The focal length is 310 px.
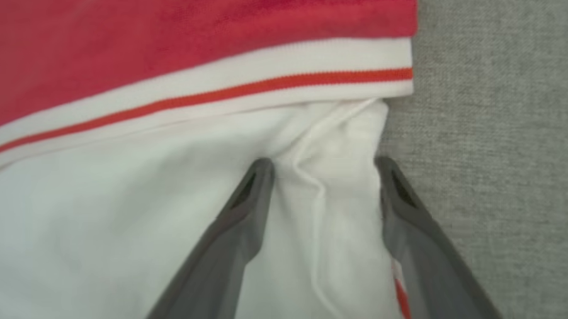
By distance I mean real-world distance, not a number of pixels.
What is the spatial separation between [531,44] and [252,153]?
100 millimetres

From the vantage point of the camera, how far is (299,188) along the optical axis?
0.10 meters

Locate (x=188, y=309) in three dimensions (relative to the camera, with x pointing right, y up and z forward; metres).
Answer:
(-0.019, -0.029, 0.064)

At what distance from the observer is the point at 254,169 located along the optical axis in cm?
9.8

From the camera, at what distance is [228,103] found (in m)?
0.10

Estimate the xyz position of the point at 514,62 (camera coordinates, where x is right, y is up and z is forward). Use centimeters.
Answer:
(7.5, 3.2, 9.3)

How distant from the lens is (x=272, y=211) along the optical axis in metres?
0.10

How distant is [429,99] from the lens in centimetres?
9.6

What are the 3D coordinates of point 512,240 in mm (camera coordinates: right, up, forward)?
(66, -24, 85)

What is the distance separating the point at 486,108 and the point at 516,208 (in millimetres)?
32

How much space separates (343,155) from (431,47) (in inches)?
1.90

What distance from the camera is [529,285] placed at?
83mm

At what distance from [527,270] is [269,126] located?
8.7 cm

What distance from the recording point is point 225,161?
105mm

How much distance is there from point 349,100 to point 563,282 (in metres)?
0.08

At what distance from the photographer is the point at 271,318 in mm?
96

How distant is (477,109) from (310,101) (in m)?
0.05

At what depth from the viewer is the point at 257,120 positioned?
0.329 feet
